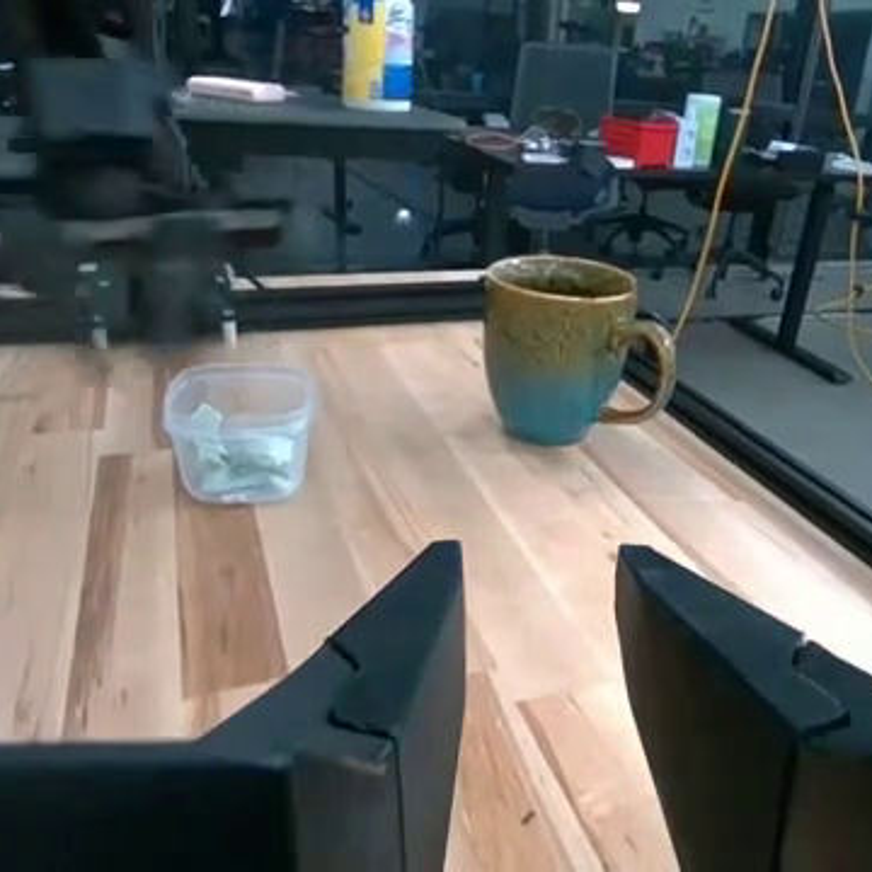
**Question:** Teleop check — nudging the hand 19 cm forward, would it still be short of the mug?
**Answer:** Yes.

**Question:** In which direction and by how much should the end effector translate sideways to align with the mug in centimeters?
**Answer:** 4.4 to the right

